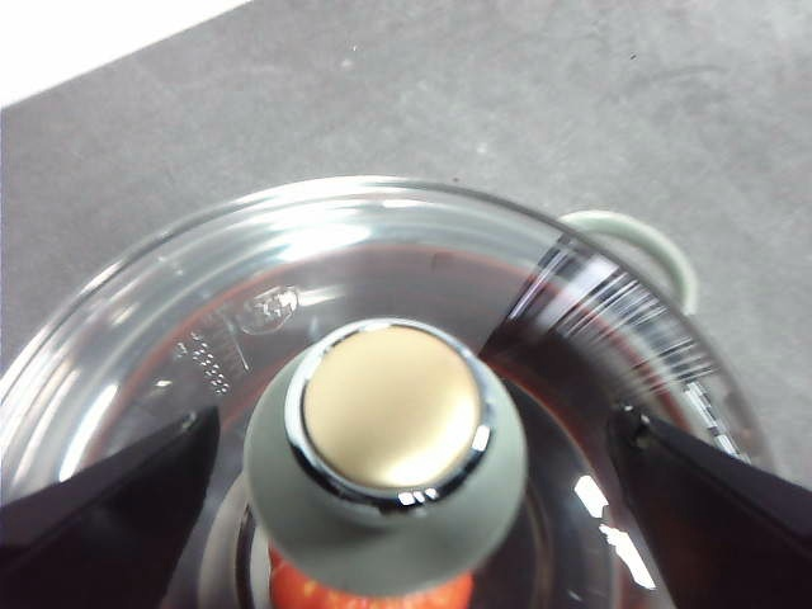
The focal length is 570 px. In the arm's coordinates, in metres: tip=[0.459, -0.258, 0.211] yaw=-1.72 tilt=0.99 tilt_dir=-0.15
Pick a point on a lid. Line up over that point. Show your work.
Lid: pixel (196, 320)
Where the gripper would land: (414, 427)
Offset right in the picture ≈ -0.082 m
Offset up in the picture ≈ 0.068 m
Picture right, in the arm's axes = (cos(yaw), sin(yaw)) = (cos(-1.72), sin(-1.72)) = (-0.149, -0.989)
Picture up, in the arm's axes = (-sin(yaw), cos(yaw)) = (0.989, -0.149)
Move = offset right × picture right + offset up × picture up = -0.082 × (-0.149, -0.989) + 0.068 × (0.989, -0.149) = (0.079, 0.071) m
New position = tip + move = (0.459, -0.258) + (0.079, 0.071) = (0.538, -0.187) m
Distance to move = √(0.079² + 0.071²) = 0.106 m
Lined up before the move (within 0.02 m)? 0.106 ≥ 0.02, so no
